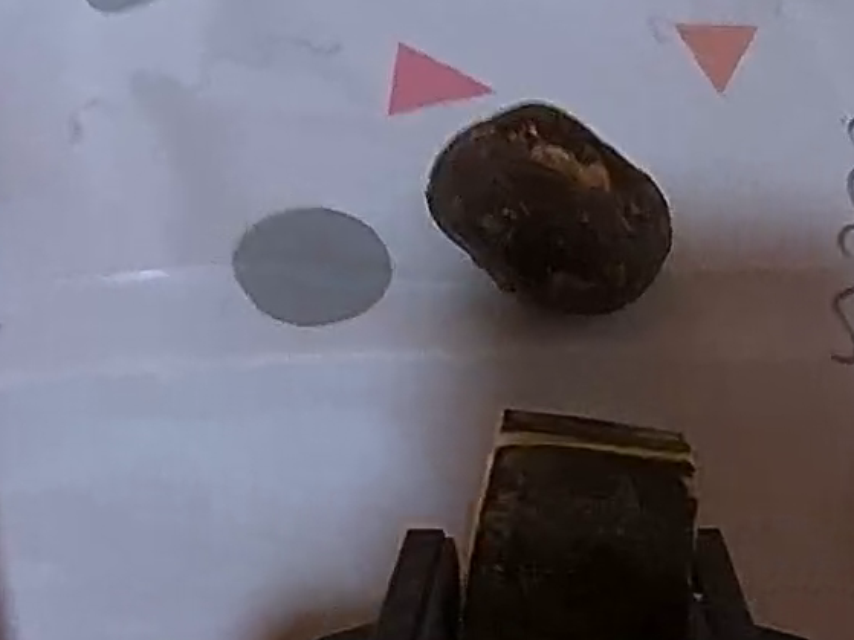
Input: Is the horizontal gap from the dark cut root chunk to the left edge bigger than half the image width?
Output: Yes
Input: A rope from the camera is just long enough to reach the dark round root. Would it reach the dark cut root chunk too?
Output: Yes
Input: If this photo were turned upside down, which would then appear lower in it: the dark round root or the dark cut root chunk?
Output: The dark round root
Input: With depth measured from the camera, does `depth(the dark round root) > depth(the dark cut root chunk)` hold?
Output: Yes
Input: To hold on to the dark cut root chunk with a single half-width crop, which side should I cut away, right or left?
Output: Left
